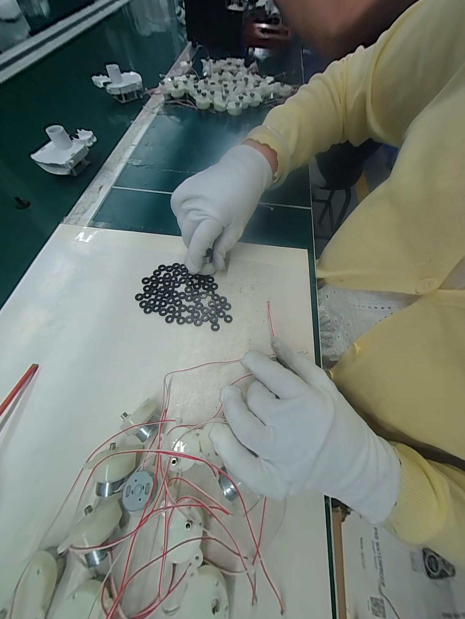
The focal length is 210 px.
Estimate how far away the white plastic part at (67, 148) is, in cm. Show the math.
Edges: (30, 154), (87, 154)
Physical size: about 10.1 cm
Apparent size = 87 - 30 = 57 px
Distance = focal length * physical size / apparent size = 210 * 10.1 / 57 = 37.2 cm
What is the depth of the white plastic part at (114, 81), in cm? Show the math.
Edges: (105, 66), (143, 92)
Physical size: about 11.1 cm
Apparent size = sqrt((143 - 105)^2 + (92 - 66)^2) = 46 px
Distance = focal length * physical size / apparent size = 210 * 11.1 / 46 = 50.7 cm
